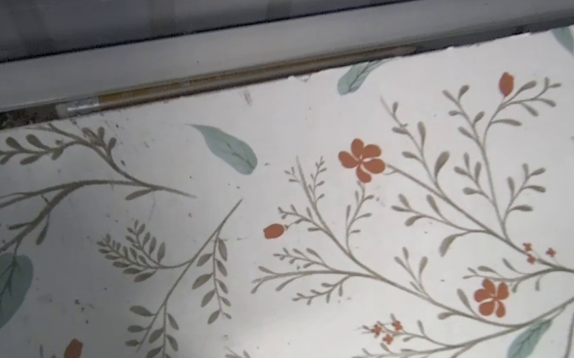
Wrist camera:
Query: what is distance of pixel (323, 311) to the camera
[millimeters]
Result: 174 mm
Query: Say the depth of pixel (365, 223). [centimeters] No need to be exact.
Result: 19 cm
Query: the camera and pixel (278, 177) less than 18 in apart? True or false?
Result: true
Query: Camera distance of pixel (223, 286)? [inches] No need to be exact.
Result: 7 in
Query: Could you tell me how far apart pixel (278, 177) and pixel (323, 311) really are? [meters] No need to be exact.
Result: 0.05 m
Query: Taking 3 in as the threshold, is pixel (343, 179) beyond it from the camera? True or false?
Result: true
